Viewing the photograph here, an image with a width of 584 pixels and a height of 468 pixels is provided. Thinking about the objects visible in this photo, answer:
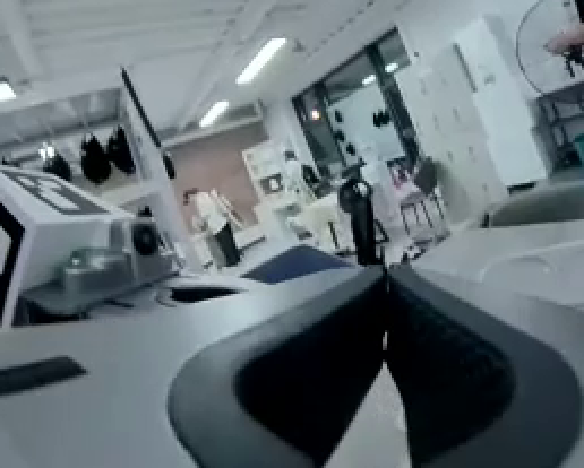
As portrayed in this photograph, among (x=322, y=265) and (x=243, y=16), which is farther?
(x=243, y=16)

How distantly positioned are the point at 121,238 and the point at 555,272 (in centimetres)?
39.7

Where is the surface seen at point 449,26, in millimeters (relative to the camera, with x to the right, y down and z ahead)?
(1656, -2201, 2944)

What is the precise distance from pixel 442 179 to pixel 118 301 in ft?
12.92

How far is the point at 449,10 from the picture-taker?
2.85 m

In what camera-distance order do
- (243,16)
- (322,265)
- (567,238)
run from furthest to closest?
(243,16) > (322,265) > (567,238)

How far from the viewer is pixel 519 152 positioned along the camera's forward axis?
2658 millimetres

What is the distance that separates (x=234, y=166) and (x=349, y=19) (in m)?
2.96

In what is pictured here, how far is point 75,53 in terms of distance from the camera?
261.7cm

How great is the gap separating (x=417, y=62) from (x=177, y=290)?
3.77 meters

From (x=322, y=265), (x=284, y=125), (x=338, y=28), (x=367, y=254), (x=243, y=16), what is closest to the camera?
(x=322, y=265)

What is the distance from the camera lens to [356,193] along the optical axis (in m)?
1.82

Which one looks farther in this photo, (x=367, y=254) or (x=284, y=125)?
(x=284, y=125)

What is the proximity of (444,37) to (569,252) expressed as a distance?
3.72 meters

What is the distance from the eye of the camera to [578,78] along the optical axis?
2119 mm

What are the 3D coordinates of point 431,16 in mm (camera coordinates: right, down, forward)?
(1499, -2388, 3066)

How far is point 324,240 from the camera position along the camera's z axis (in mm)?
4332

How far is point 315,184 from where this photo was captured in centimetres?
501.7

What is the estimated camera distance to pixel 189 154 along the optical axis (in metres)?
5.42

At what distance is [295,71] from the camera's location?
489.7 centimetres

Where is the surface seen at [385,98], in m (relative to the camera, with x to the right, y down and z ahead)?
(1.241, -1.811, 4.295)

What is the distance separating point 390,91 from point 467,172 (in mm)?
1698

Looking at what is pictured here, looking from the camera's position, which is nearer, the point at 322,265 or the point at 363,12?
the point at 322,265
